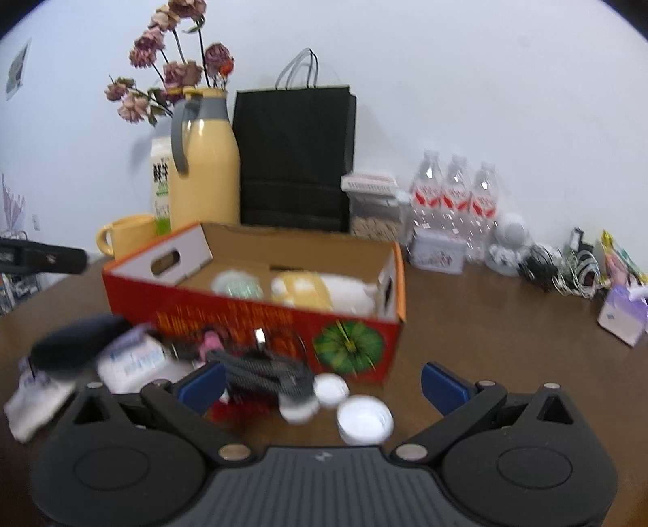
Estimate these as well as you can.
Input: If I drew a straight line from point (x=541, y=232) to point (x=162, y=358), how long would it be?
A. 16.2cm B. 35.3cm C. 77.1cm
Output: C
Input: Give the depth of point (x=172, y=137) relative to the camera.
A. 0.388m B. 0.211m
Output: A
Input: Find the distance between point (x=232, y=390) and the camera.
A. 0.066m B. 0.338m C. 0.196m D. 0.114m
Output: C
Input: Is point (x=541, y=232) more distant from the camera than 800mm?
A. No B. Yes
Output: A
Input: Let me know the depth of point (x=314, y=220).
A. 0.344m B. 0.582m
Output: B
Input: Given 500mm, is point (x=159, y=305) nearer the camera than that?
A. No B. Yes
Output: B
